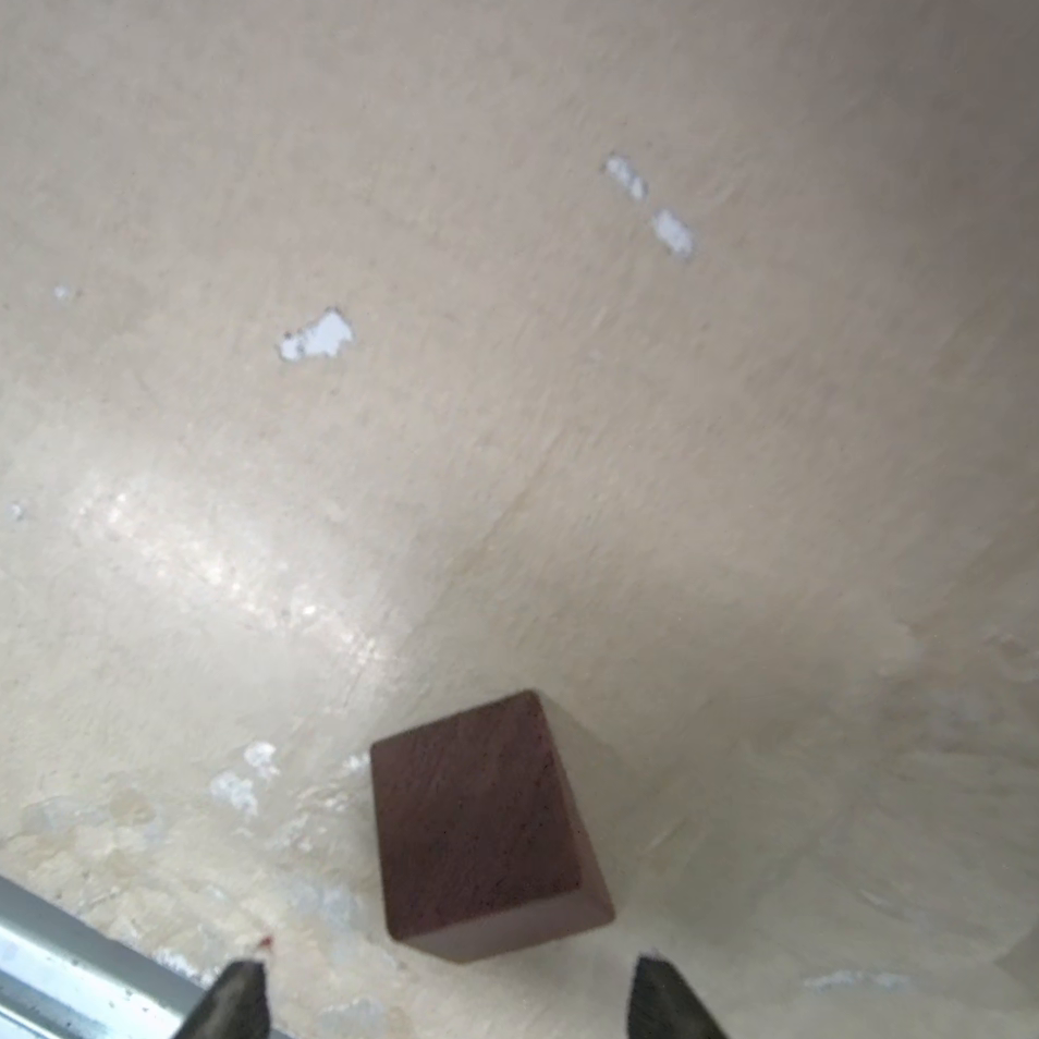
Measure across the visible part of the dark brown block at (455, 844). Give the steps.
Real size ≈ 3.0 cm
Endpoints: (381, 869), (576, 804)
Size in the image = √((576 − 381)² + (869 − 804)²) = 206 px
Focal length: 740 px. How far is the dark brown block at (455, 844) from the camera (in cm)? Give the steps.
Distance = focal length × real size / size in the image = 740 × 3.0 / 206 = 10.8 cm
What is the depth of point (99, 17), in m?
0.105
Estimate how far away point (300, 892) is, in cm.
13.0
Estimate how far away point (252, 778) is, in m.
0.127
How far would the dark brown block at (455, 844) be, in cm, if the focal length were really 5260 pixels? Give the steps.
Distance = focal length × real size / size in the image = 5260 × 3.0 / 206 = 76.6 cm
